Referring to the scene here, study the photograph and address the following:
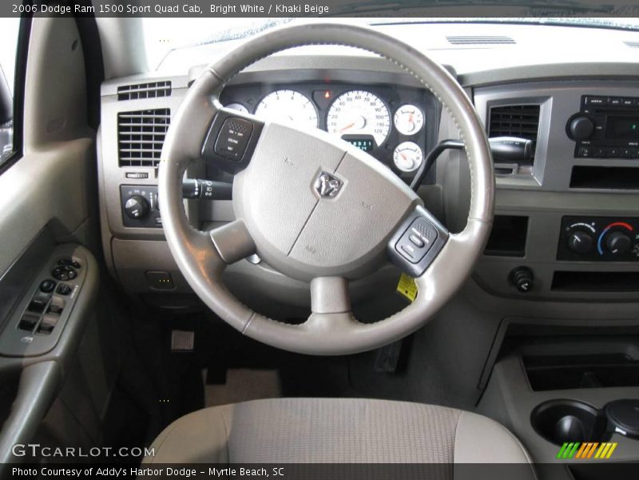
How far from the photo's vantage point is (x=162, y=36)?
61.5 inches

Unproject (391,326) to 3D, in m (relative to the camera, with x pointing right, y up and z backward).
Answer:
(0.12, -0.14, -0.94)

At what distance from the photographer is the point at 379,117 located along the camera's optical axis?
135 cm

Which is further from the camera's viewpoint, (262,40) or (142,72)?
(142,72)

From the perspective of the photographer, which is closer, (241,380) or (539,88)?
(539,88)

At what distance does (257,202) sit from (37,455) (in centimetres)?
69

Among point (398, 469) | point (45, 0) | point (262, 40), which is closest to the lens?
point (262, 40)

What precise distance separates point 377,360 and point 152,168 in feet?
3.16

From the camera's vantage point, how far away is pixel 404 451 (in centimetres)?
113

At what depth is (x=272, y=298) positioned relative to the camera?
146cm

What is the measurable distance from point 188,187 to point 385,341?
459mm

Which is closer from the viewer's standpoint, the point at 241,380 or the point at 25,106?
the point at 25,106

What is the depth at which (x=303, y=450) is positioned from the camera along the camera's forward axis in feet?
3.69

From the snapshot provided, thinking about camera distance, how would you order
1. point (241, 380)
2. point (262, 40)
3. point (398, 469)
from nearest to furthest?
point (262, 40) < point (398, 469) < point (241, 380)

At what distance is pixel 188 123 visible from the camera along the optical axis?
3.20 ft

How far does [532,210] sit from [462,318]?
34cm

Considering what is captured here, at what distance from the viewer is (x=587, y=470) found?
49.5 inches

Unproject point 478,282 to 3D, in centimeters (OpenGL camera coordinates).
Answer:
(39, -10, -141)

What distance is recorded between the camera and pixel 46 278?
1.26 metres

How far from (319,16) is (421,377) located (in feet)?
3.57

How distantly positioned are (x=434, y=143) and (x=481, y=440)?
660mm

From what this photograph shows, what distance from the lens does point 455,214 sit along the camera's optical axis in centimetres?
135

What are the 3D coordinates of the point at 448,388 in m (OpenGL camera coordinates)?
(0.36, -0.42, -1.64)
